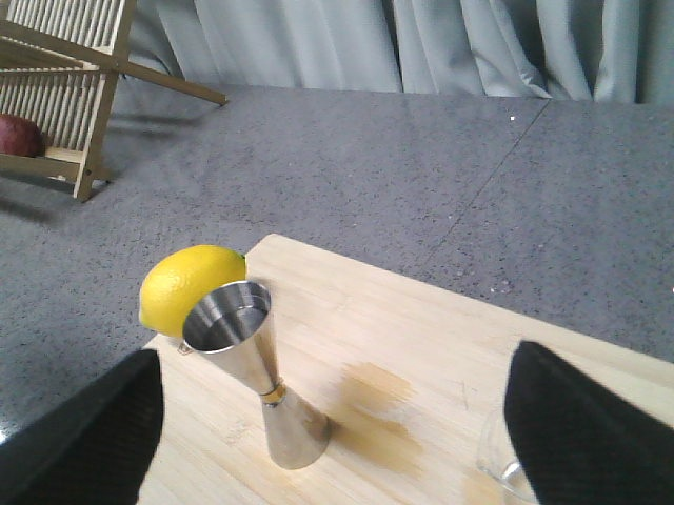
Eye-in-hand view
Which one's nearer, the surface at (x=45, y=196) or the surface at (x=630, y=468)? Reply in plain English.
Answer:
The surface at (x=630, y=468), it seems.
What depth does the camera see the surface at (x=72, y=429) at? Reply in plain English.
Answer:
Roughly 80 millimeters.
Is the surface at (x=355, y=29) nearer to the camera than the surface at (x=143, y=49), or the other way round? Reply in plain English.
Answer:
The surface at (x=355, y=29) is in front.
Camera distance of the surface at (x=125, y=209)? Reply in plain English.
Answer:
Roughly 668 millimeters from the viewpoint.
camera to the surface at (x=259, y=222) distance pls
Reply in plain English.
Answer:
Maybe 560 millimeters.
